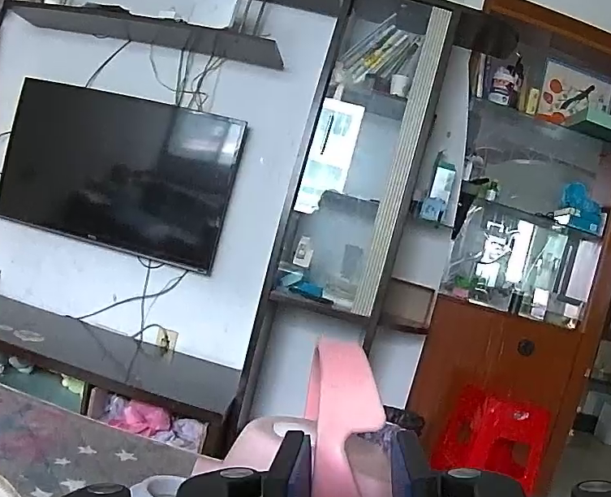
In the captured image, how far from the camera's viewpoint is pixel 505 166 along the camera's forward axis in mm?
2630

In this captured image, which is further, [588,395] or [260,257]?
[588,395]

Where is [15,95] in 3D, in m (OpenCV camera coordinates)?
(-1.342, -0.721, 2.525)

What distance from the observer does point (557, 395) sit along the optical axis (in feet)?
7.909

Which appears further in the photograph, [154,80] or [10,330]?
[154,80]

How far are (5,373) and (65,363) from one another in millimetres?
359

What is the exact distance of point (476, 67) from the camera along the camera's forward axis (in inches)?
95.67

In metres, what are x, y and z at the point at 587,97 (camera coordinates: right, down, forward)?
(1.336, -0.748, 2.642)

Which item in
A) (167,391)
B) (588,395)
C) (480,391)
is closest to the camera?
(167,391)

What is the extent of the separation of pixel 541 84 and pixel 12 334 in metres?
2.537

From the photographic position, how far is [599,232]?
8.241ft

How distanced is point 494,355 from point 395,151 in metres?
0.971

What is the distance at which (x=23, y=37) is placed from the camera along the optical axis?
99.56 inches

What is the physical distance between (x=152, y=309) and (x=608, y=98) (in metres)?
2.345

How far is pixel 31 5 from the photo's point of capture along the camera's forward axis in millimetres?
2279

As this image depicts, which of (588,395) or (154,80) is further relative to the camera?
(588,395)

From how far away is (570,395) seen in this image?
241.1 cm

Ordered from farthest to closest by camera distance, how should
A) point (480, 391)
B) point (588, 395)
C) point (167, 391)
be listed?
point (588, 395)
point (480, 391)
point (167, 391)

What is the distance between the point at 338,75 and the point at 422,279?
33.78 inches

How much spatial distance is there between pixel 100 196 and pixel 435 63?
1455 millimetres

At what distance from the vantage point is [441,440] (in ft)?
7.670

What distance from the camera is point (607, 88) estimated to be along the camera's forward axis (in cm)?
265.5

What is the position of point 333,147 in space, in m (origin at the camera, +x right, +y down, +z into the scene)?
(0.097, -0.368, 2.191)
